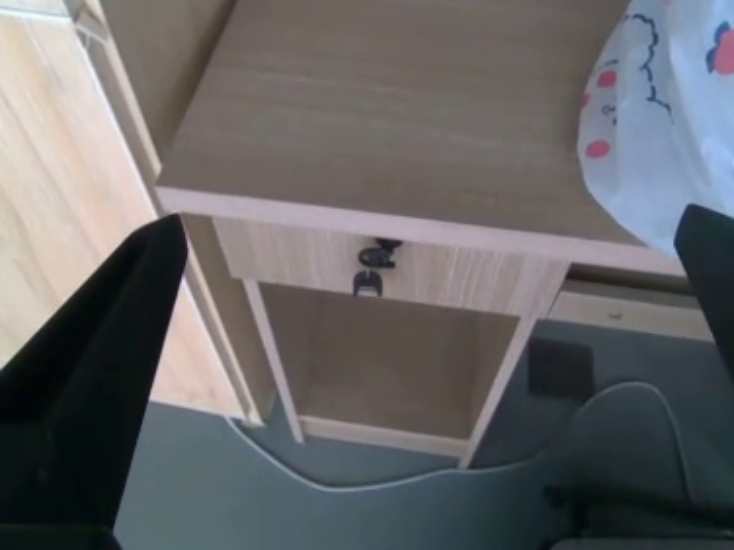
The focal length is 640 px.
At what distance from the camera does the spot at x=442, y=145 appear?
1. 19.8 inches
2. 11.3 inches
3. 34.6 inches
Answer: 1
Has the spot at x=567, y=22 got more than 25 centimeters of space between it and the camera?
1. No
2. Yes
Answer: 2
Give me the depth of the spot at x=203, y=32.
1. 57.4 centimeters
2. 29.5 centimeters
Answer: 1
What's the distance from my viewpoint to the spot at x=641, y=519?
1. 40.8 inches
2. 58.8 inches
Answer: 1
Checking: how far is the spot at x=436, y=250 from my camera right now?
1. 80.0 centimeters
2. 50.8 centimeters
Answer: 2
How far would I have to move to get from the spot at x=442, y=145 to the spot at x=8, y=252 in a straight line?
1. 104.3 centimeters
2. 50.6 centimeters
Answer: 2
